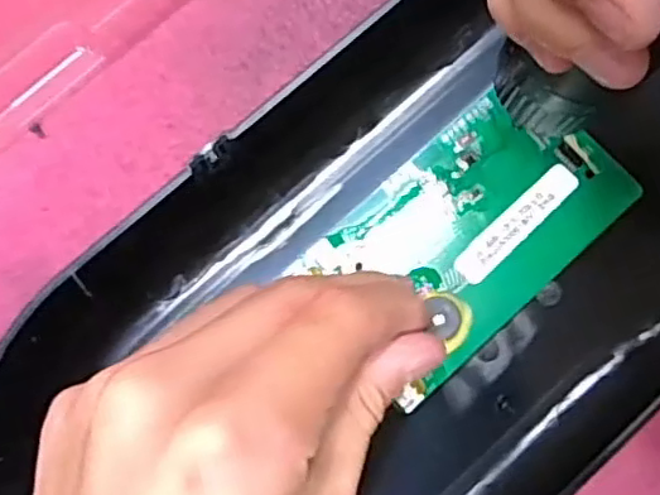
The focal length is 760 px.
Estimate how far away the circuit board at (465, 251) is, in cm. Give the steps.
Opposite edges: (397, 406), (642, 188)
Actual span ≈ 10.7 cm
Span in pixels = √((642 - 397)² + (406 - 188)²) = 328 px
Depth = focal length · actual span / span in pixels = 760 · 10.7 / 328 = 24.8 cm
